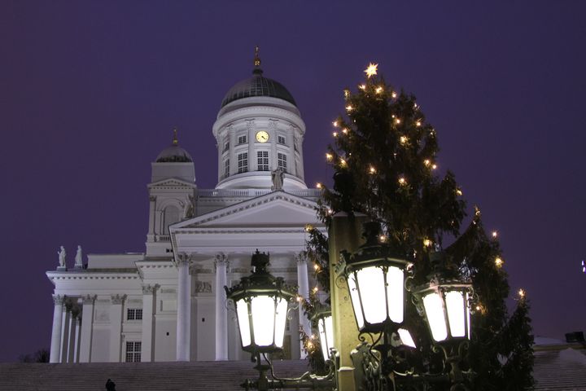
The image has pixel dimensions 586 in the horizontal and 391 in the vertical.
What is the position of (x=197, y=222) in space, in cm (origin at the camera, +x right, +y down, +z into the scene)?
(-516, 147, 3600)

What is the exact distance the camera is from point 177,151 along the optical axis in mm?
49406

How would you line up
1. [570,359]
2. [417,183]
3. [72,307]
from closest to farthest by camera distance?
[417,183], [570,359], [72,307]

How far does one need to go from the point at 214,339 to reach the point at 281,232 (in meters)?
7.91

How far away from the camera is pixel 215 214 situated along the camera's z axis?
1430 inches

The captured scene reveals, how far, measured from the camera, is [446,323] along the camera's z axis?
17.5 feet

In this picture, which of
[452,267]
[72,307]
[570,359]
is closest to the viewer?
[452,267]

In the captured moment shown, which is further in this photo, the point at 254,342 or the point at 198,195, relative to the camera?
the point at 198,195

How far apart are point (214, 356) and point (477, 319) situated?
1160 inches

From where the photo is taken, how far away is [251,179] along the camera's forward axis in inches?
1908

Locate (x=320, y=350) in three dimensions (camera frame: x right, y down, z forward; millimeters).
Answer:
(468, 2660, 11438)

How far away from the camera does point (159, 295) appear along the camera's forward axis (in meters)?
43.8

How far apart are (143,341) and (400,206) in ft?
112

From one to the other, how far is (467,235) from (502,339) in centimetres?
197

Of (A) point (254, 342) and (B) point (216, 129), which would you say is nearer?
(A) point (254, 342)

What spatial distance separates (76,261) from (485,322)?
140 feet

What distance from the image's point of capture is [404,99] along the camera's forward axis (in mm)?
13367

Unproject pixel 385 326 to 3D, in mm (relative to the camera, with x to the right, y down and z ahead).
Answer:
(630, 891, 4547)

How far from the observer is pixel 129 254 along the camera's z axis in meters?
49.5

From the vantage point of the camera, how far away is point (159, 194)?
47062mm

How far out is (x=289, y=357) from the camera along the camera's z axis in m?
37.9

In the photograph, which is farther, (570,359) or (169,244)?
(169,244)

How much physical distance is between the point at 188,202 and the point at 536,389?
26.9 meters
